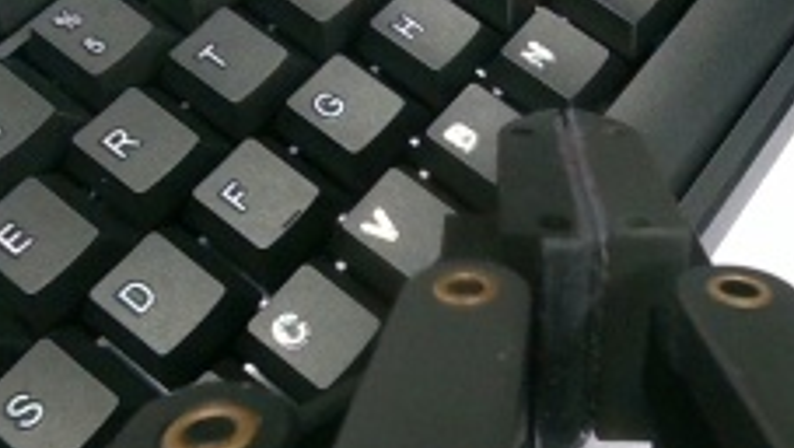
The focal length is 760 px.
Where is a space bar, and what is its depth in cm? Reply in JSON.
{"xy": [718, 68], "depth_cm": 12.5}
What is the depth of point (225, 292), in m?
0.102
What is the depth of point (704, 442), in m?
0.074
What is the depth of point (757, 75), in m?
0.126
